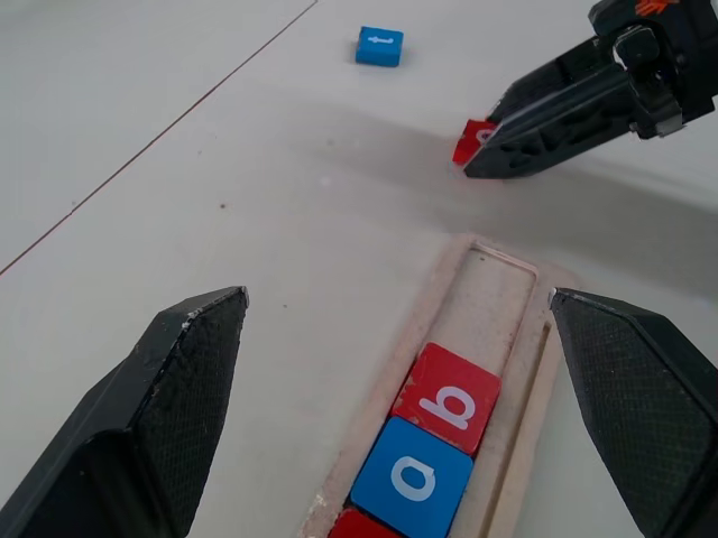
The spot at (359, 272) nearer to the lens than the spot at (408, 76)?
A) No B) Yes

B

Tell me how far into the scene the spot at (707, 362) sits, measured from the camera.
A) 10.3 in B) 6.5 in C) 4.1 in D) 2.5 in

D

Which is the more faraway one, the spot at (168, 334) or the spot at (415, 34)?
A) the spot at (415, 34) B) the spot at (168, 334)

A

What's the camera depth reading for the spot at (136, 300)?
A) 6.9 in B) 3.5 in

A

The spot at (468, 284) — depth?
A) 3.4 in B) 16.0 in C) 1.6 in D) 7.4 in

D

Estimate the real-world distance between the spot at (468, 284) and the spot at (168, 334).
A) 3.1 in B) 17.4 in C) 5.5 in D) 9.8 in

C

